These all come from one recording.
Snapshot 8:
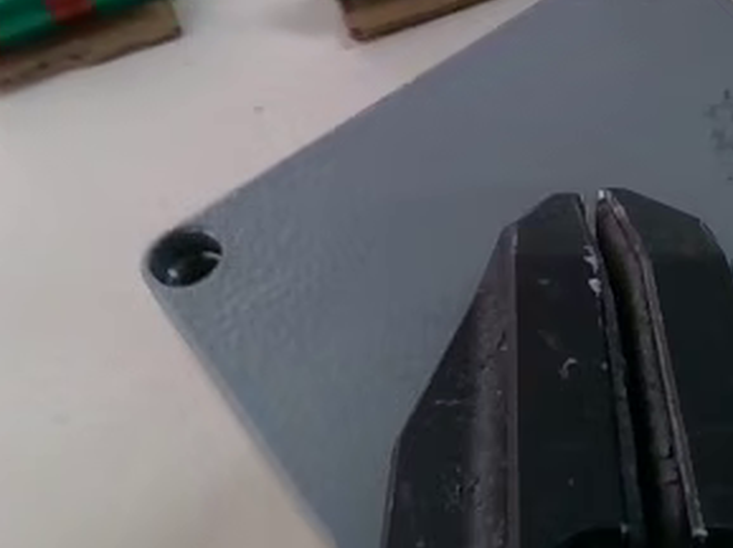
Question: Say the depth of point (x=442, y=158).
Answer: ~11.9 centimetres.

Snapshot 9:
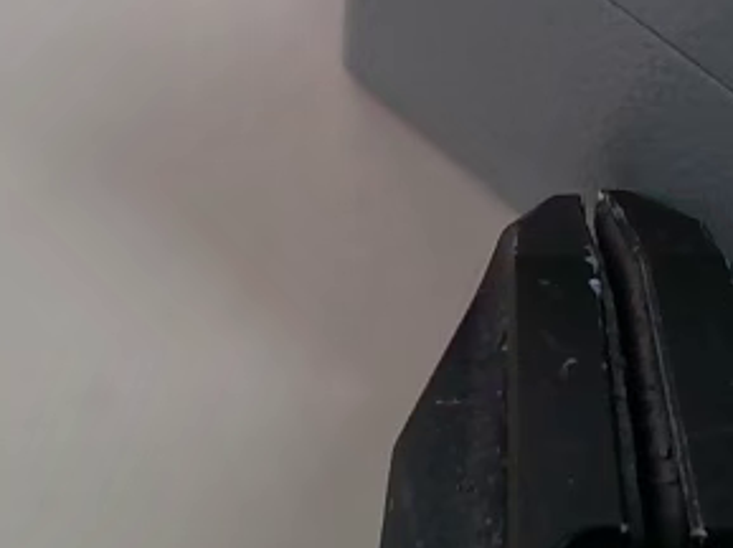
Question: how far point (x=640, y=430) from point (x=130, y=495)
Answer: ~5.6 centimetres.

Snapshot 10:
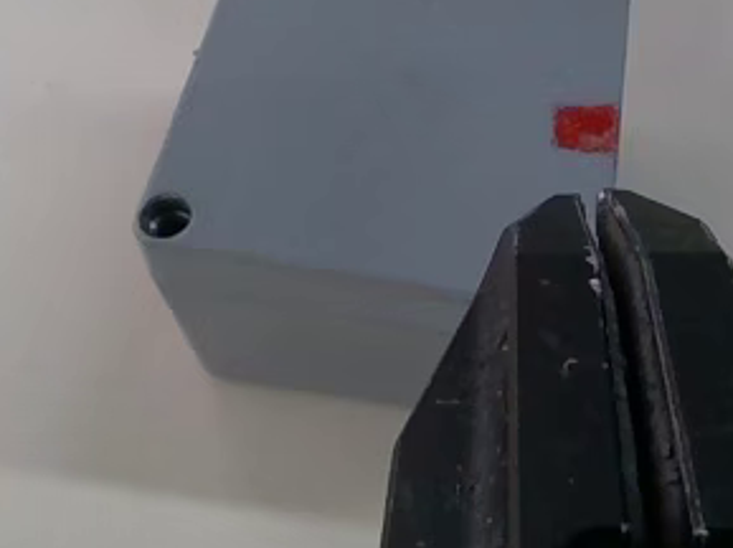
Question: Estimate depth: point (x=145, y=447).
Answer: ~19.7 centimetres.

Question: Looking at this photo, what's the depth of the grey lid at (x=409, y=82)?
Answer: ~16.2 centimetres.

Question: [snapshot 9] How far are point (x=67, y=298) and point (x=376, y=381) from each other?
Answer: ~3.4 centimetres.

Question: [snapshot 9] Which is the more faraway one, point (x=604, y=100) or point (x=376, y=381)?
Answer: Point (x=376, y=381).

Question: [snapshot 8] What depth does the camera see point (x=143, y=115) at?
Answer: ~20.2 centimetres.

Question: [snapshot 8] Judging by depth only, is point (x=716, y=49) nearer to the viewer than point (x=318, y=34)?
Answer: Yes.

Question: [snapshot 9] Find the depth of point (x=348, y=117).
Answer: ~12.0 centimetres.

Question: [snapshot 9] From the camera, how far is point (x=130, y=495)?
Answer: ~10.3 centimetres.

